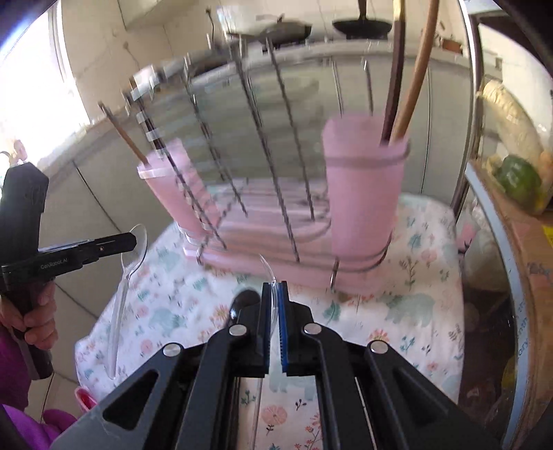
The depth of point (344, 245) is 0.184 m.
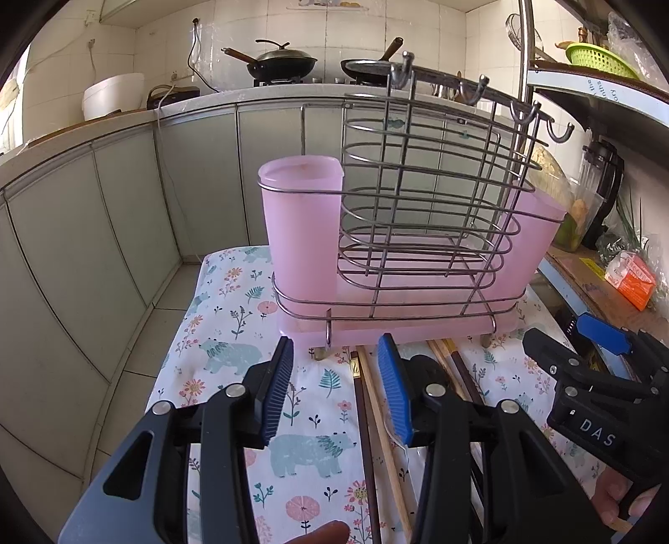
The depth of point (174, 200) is 0.934 m.
